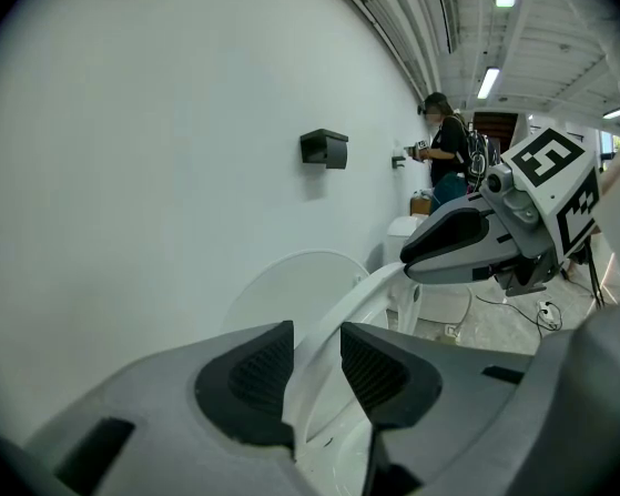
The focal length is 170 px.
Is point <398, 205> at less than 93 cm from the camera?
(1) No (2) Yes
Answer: (1) No
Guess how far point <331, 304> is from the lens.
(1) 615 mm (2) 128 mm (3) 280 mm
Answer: (3) 280 mm
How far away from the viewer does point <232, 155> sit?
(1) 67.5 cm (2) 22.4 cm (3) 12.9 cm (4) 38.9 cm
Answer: (4) 38.9 cm
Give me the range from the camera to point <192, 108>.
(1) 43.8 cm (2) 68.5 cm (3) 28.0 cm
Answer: (3) 28.0 cm
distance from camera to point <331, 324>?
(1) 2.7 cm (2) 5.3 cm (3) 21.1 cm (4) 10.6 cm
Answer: (4) 10.6 cm
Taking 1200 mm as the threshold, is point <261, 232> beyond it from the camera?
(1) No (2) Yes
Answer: (1) No
